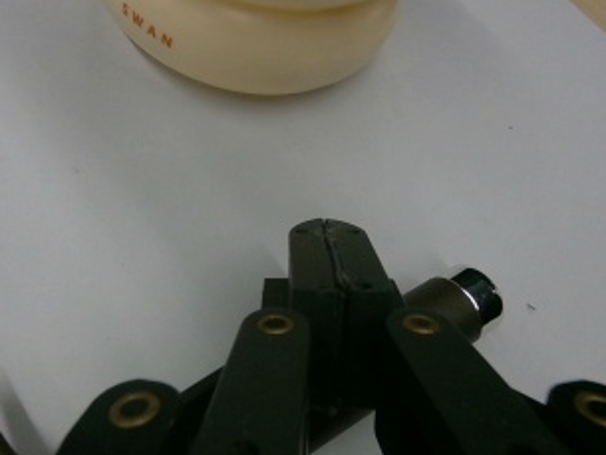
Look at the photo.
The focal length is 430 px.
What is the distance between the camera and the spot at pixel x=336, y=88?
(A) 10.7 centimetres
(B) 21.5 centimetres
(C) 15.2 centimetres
(C) 15.2 centimetres
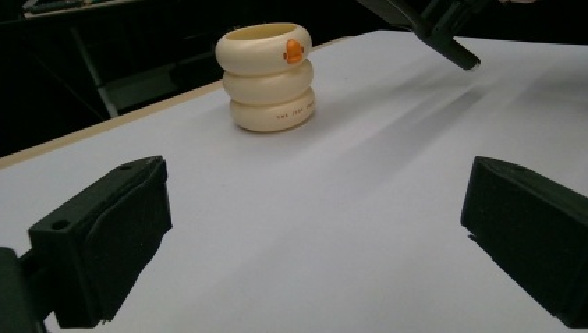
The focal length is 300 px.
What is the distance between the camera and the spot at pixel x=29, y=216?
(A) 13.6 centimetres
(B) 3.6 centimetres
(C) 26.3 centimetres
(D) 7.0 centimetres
(C) 26.3 centimetres
